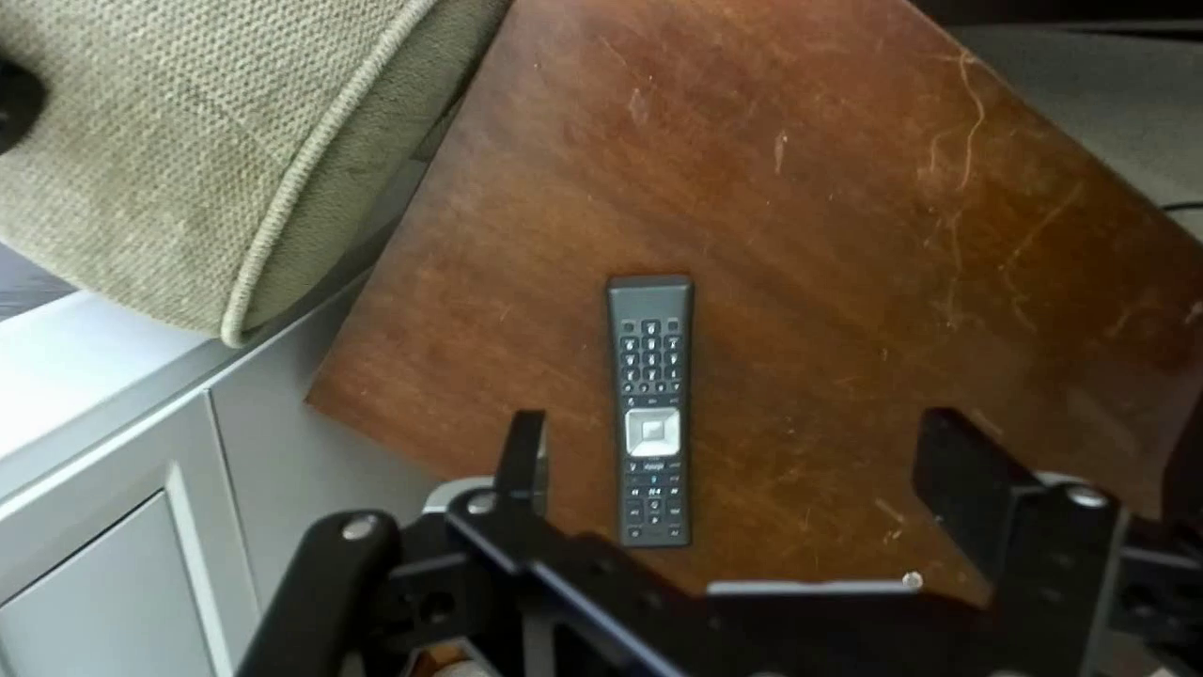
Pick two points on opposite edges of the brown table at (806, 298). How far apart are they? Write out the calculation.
Real size ≈ 52.0 cm
Endpoints: (446, 137), (1166, 460)
Size in pixels = √((1166 - 446)² + (460 - 137)²) = 789 px
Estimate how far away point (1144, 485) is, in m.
0.481
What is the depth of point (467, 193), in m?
0.403
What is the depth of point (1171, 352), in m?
0.445
